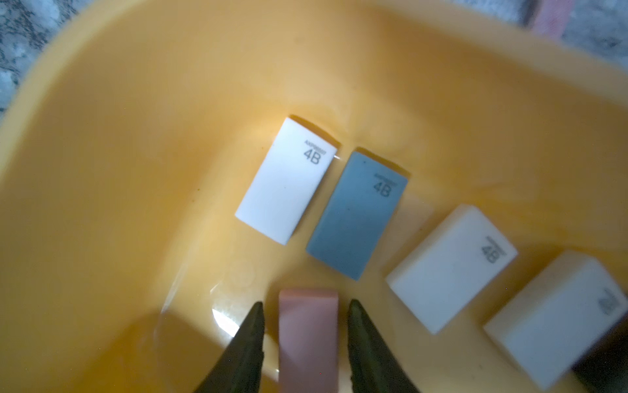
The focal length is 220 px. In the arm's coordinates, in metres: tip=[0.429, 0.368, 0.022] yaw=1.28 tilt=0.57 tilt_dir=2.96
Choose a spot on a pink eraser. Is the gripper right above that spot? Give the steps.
Pink eraser: pixel (308, 307)
Going straight down, the gripper lands at: (307, 316)
Offset right in the picture ~ 0.000 m
Offset up in the picture ~ 0.006 m
Picture right, in the arm's axes = (cos(yaw), sin(yaw)) = (cos(1.28), sin(1.28)) = (0.287, 0.958)
Picture up, in the arm's axes = (-sin(yaw), cos(yaw)) = (-0.958, 0.287)
Move = offset right * picture right + offset up * picture up = 0.000 * (0.287, 0.958) + 0.006 * (-0.958, 0.287) = (-0.006, 0.002) m
New position = tip + move = (0.429, 0.368) + (-0.006, 0.002) = (0.423, 0.370) m
Length of the move = sqrt((-0.006)**2 + 0.002**2) = 0.006 m
Lined up (within 0.02 m)? 0.006 < 0.02, so yes
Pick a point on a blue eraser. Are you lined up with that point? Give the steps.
Blue eraser: pixel (363, 202)
Going straight down, the gripper lands at: (307, 316)
Offset right in the picture ~ 0.023 m
Offset up in the picture ~ 0.046 m
Picture right, in the arm's axes = (cos(yaw), sin(yaw)) = (cos(1.28), sin(1.28)) = (0.287, 0.958)
Picture up, in the arm's axes = (-sin(yaw), cos(yaw)) = (-0.958, 0.287)
Move = offset right * picture right + offset up * picture up = 0.023 * (0.287, 0.958) + 0.046 * (-0.958, 0.287) = (-0.037, 0.035) m
New position = tip + move = (0.429, 0.368) + (-0.037, 0.035) = (0.392, 0.403) m
Length of the move = sqrt((-0.037)**2 + 0.035**2) = 0.051 m
Lined up (within 0.02 m)? 0.051 >= 0.02, so no
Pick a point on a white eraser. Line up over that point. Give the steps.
White eraser: pixel (463, 254)
Going straight down, the gripper lands at: (307, 316)
Offset right in the picture ~ 0.060 m
Offset up in the picture ~ 0.027 m
Picture right, in the arm's axes = (cos(yaw), sin(yaw)) = (cos(1.28), sin(1.28)) = (0.287, 0.958)
Picture up, in the arm's axes = (-sin(yaw), cos(yaw)) = (-0.958, 0.287)
Move = offset right * picture right + offset up * picture up = 0.060 * (0.287, 0.958) + 0.027 * (-0.958, 0.287) = (-0.009, 0.065) m
New position = tip + move = (0.429, 0.368) + (-0.009, 0.065) = (0.420, 0.433) m
Length of the move = sqrt((-0.009)**2 + 0.065**2) = 0.066 m
Lined up before moving (within 0.02 m)? 0.066 >= 0.02, so no
